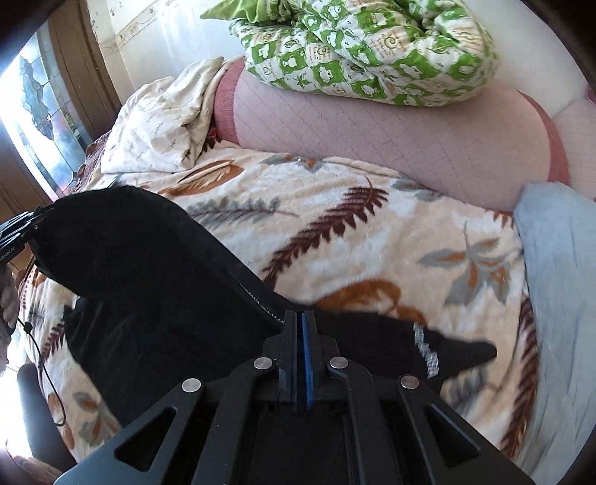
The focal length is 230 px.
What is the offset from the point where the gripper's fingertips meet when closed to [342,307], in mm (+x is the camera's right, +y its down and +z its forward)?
(50, 18, 108)

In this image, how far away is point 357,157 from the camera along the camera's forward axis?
0.368 m

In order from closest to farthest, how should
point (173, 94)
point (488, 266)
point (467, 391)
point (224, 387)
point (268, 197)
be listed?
point (224, 387), point (467, 391), point (488, 266), point (268, 197), point (173, 94)

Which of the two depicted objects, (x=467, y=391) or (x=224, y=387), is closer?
(x=224, y=387)

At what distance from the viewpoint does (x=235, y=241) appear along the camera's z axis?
0.997 feet

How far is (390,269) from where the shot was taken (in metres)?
0.254

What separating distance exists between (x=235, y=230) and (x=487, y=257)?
14.47 inches

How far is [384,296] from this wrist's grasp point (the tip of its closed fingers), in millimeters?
148

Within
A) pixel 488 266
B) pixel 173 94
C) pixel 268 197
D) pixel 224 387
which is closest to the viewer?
pixel 224 387

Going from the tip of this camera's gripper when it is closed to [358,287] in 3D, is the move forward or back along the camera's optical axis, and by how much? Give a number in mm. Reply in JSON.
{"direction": "forward", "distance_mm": 118}

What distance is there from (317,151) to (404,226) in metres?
0.217

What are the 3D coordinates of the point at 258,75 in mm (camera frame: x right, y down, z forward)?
(-62, -314, 301)

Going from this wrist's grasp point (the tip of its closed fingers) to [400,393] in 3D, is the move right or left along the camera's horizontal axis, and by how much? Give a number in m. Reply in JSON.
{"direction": "right", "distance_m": 0.033}

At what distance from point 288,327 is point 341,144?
0.358 m

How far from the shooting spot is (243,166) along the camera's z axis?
407 millimetres

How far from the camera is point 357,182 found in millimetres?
345

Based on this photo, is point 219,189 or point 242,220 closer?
point 242,220

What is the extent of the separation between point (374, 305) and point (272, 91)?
39.5 centimetres

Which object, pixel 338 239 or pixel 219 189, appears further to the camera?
pixel 219 189

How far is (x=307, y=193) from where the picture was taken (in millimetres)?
342

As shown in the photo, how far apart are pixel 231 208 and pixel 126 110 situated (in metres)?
0.579

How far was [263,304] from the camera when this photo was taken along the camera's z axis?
14.3 cm

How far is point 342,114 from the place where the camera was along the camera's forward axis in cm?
32.1

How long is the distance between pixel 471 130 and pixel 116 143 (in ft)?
2.723

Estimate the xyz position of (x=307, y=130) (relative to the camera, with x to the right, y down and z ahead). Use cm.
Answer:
(2.3, -22.9, 36.9)

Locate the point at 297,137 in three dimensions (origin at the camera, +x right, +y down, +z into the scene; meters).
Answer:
(0.004, -0.225, 0.389)

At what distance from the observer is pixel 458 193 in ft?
1.023
